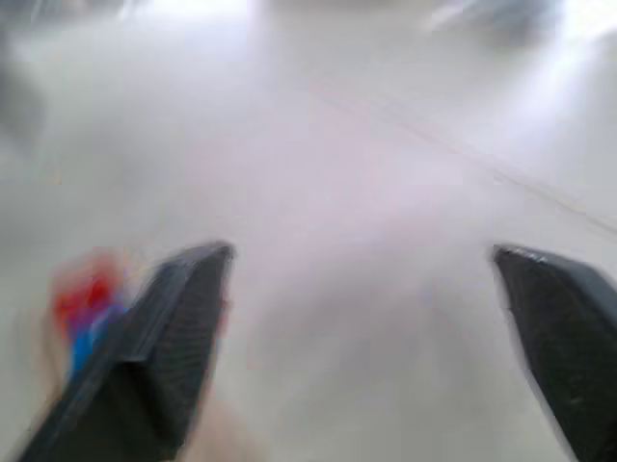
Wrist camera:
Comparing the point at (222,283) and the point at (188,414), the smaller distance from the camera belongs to the point at (188,414).
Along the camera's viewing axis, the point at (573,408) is 6.9 cm out.
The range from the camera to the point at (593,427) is 6.4 cm.
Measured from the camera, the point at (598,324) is 6.3 cm away.
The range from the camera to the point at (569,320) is 7.0 cm.
